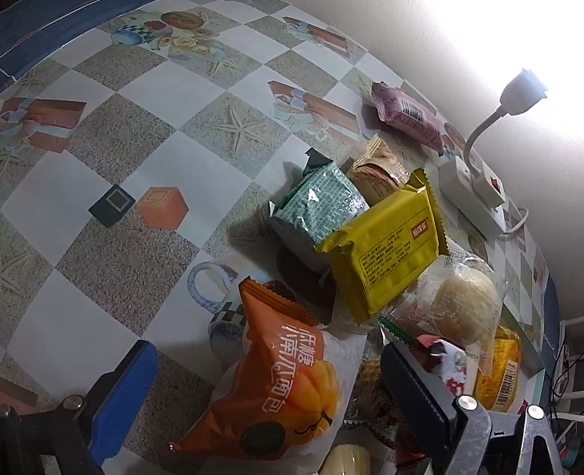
### The point at (371,282) is how far from the camera? I need it in centimetres. Number only.
14.3

### How far away does the point at (191,457) sit from the point where this was shot? I need it in centimetres. Number only.
11.4

### Is the point at (326,118) set back farther from the camera than the point at (293,473)? True or false?
true

### does the camera sit more than 20 cm from the point at (143,347)
True or false?
false

### Identify the one closer to the camera: the point at (425,346) or the point at (319,318).
point at (425,346)

### Find the real distance, not the image one, between the point at (319,318) and the point at (143,347). I need it in centimetres. Number only.
11.3

